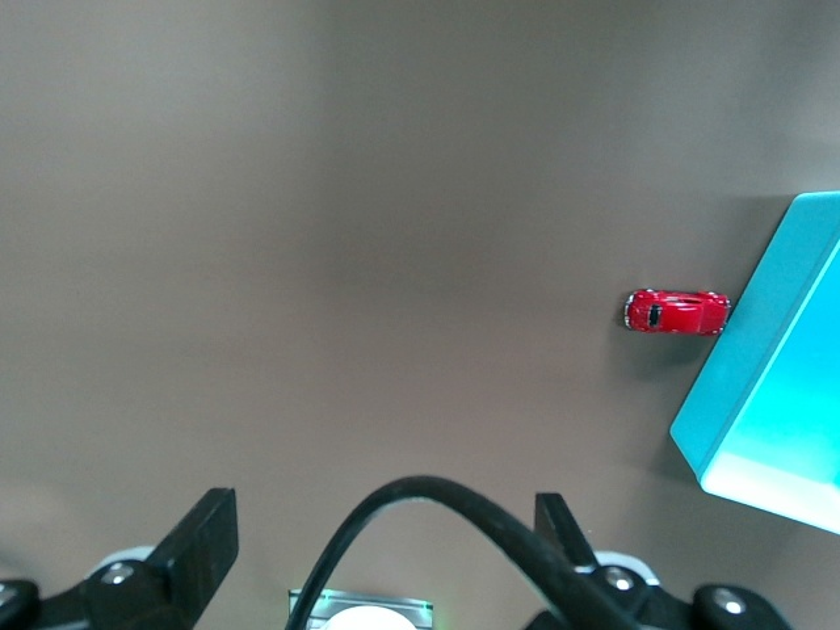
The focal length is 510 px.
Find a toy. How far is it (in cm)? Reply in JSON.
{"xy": [677, 313], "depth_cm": 52.6}
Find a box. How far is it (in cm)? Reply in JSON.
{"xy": [775, 393], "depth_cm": 57.9}
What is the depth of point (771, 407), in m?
0.584
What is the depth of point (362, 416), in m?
0.608
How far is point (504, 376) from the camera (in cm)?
58.7
